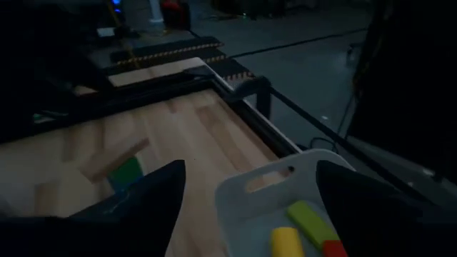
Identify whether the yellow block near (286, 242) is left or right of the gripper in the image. right
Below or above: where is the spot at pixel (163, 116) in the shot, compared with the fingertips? above
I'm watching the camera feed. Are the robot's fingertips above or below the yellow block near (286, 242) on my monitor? above
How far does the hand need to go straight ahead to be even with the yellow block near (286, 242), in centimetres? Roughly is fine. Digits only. 7
